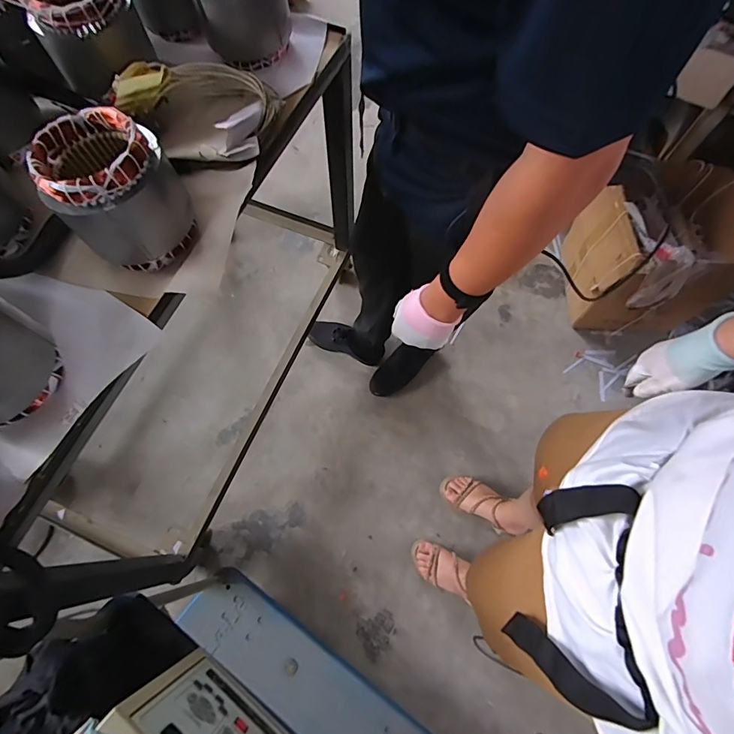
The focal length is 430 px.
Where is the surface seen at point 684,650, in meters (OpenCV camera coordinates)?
(0.165, 0.147, 0.224)

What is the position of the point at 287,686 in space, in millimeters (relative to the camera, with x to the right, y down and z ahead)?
(-188, 752, 1016)

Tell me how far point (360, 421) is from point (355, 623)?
588mm

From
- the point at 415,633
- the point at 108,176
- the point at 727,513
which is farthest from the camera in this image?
the point at 415,633

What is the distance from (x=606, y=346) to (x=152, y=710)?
1616 mm

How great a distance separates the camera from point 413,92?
0.481 meters

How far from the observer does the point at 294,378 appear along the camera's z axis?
4.858ft

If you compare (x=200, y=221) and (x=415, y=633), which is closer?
(x=200, y=221)

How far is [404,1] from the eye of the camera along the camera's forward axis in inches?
15.05

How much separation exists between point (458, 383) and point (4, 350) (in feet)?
4.084

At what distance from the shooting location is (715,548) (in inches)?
9.07

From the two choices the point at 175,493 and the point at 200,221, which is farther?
the point at 175,493

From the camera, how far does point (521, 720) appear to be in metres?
1.105

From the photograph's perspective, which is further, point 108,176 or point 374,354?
point 374,354

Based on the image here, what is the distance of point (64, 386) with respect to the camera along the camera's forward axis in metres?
0.579

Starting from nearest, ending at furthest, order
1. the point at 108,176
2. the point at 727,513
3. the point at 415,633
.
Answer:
the point at 727,513 → the point at 108,176 → the point at 415,633

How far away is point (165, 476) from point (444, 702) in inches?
40.70

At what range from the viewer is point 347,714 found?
0.999 m

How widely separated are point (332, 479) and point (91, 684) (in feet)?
2.819

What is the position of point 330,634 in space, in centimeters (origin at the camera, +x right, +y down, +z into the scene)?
(-10.1, 74.5, 120.0)

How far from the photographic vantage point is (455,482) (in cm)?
131.9

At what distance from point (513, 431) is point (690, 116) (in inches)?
41.80

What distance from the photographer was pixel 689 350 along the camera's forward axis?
0.483m
